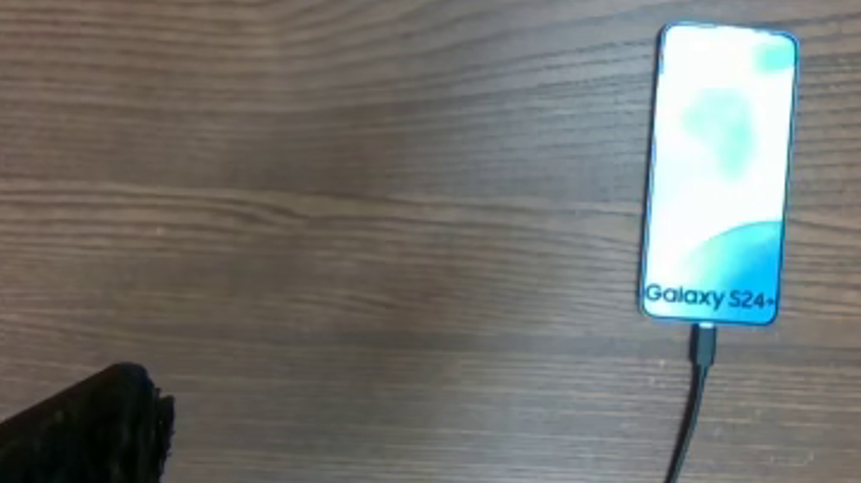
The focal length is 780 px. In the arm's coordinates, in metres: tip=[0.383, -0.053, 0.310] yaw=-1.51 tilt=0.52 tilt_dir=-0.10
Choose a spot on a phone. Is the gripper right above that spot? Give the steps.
Phone: at (724, 79)
Spot straight below the gripper: (482, 231)
Error right in the picture ≈ 0.127 m
Error up in the picture ≈ 0.082 m
Picture right, in the arm's axes = (cos(yaw), sin(yaw)) = (cos(-1.51), sin(-1.51)) = (0.061, -0.998)
Picture up, in the arm's axes = (-sin(yaw), cos(yaw)) = (0.998, 0.061)
Move = error right × picture right + error up × picture up = 0.127 × (0.061, -0.998) + 0.082 × (0.998, 0.061) = (0.090, -0.122) m
Target = tip + move = (0.383, -0.053) + (0.090, -0.122) = (0.473, -0.175) m
Distance to move = √(0.090² + (-0.122)²) = 0.152 m
Lined up (within 0.02 m)? 0.152 ≥ 0.02, so no
